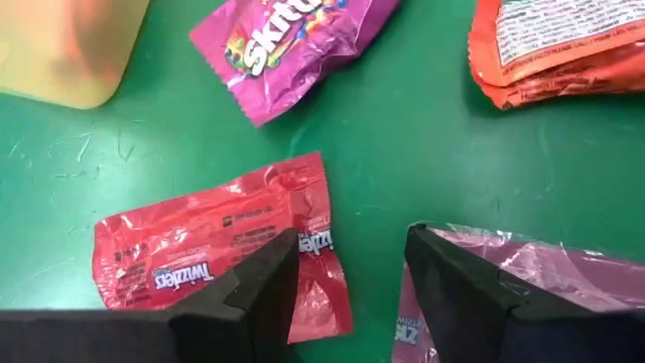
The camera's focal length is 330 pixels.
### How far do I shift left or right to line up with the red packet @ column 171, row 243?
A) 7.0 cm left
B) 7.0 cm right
A

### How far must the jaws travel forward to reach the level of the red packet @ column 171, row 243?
1.5 cm.

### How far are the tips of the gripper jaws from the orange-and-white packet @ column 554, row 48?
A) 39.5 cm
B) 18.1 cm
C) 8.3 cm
C

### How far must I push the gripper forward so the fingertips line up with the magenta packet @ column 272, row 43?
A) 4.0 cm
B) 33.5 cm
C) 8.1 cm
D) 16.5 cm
A

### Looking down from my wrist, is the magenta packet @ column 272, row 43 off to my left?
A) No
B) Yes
B

